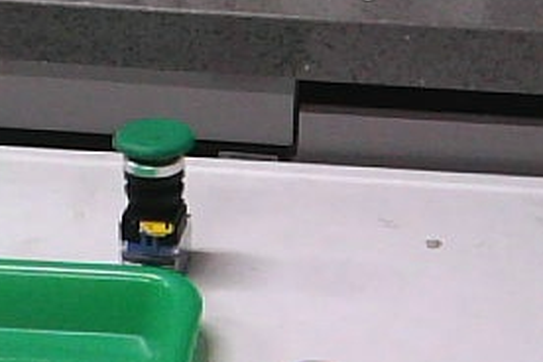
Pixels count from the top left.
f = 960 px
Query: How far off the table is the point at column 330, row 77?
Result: 6.0 centimeters
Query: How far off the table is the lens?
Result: 27.0 centimeters
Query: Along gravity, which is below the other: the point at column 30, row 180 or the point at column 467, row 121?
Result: The point at column 30, row 180
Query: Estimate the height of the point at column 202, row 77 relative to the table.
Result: 5.4 centimeters
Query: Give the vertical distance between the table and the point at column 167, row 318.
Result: 1.7 centimeters
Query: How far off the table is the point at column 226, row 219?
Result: 0.0 centimeters
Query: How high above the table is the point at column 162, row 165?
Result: 6.8 centimeters
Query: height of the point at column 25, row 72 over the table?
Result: 5.0 centimeters
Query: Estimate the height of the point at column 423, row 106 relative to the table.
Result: 3.6 centimeters
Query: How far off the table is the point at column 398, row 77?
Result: 6.2 centimeters
